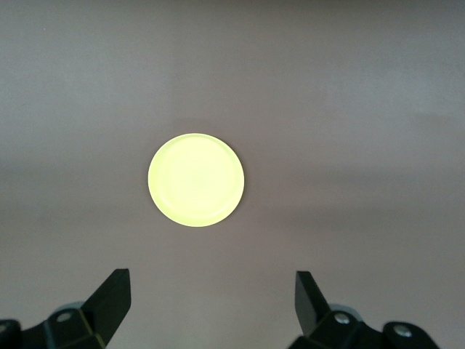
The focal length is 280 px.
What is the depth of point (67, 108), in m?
0.53
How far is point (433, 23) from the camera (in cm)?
50.7
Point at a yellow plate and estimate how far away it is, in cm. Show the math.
Position in the image: (196, 172)
Edge pixels: (148, 180), (243, 180)
Apparent size = 243 - 148 = 95 px
Actual size ~ 18.5 cm
Distance = focal length * actual size / apparent size = 280 * 18.5 / 95 = 54.5 cm
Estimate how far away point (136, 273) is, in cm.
60.0
